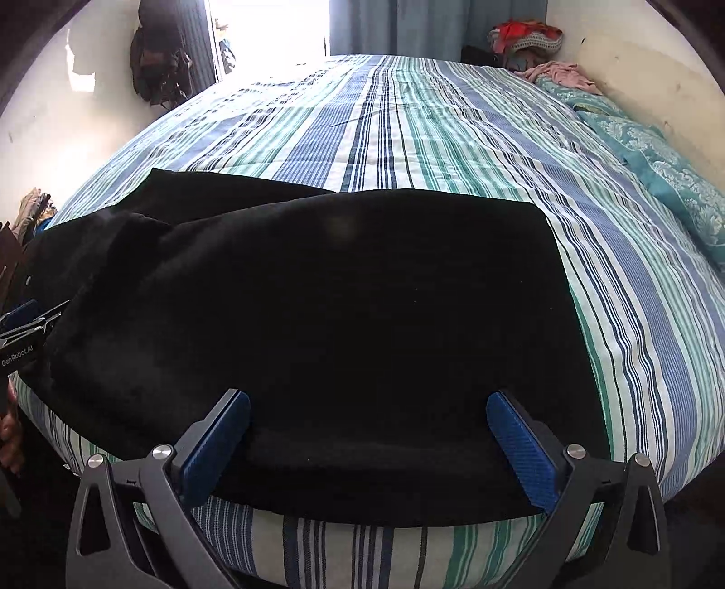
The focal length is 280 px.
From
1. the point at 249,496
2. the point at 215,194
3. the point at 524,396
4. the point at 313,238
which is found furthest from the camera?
the point at 215,194

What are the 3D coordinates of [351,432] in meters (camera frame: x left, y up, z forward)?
(0.006, -0.049, 0.105)

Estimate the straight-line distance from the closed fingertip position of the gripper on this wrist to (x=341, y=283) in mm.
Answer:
52

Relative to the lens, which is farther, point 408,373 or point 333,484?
point 408,373

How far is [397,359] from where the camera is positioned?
0.393 feet

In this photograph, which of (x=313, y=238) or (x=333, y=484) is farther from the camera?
(x=313, y=238)

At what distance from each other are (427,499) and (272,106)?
63.4 centimetres

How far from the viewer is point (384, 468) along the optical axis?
9.6cm

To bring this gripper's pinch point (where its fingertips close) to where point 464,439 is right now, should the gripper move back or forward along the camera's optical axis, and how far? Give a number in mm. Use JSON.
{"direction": "back", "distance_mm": 26}

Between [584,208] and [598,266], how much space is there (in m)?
0.118

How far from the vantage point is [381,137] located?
1.010 feet

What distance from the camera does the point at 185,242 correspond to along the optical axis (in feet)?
0.486

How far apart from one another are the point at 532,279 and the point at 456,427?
8.9 cm

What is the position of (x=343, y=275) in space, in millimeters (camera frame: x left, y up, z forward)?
(11, 18, 133)

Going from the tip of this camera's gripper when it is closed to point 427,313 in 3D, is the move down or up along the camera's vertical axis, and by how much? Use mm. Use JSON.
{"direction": "up", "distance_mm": 36}

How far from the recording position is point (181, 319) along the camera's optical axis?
0.422 feet

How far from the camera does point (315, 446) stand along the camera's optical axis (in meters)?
0.101

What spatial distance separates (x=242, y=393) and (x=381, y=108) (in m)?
0.490

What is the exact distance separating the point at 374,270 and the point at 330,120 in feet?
1.168

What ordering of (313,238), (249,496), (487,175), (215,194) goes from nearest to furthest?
(249,496) → (313,238) → (215,194) → (487,175)

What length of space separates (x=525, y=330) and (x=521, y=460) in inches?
2.77

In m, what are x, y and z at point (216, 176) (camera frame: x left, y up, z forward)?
(0.123, 0.111, 0.185)

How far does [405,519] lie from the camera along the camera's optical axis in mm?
87

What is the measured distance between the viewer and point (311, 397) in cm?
11.3

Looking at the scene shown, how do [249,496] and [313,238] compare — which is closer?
[249,496]

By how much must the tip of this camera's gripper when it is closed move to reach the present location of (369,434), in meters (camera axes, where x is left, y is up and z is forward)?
(0.000, -0.013, -0.024)

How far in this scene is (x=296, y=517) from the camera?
0.304 ft
